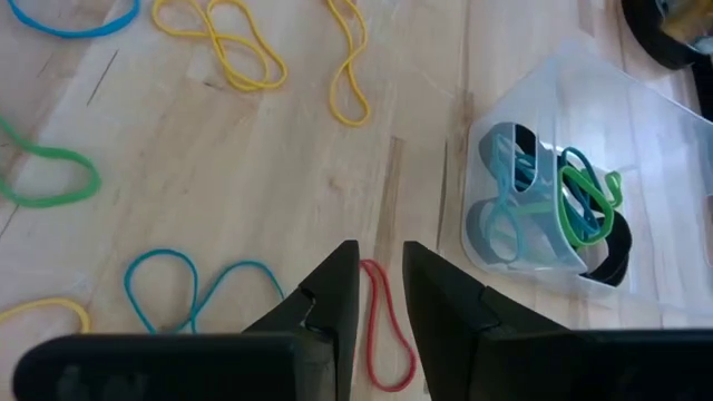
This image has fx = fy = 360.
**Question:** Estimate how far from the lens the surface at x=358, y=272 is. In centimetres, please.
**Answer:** 8.5 centimetres.

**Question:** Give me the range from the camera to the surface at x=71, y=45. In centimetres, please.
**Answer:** 18.3 centimetres.

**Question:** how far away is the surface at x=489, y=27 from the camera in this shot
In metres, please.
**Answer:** 0.321 metres.

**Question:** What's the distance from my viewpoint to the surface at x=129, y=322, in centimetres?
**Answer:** 16.2 centimetres.

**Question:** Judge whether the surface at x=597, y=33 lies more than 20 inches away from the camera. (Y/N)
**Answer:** N.

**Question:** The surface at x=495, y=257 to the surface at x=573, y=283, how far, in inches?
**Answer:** 3.0 inches.

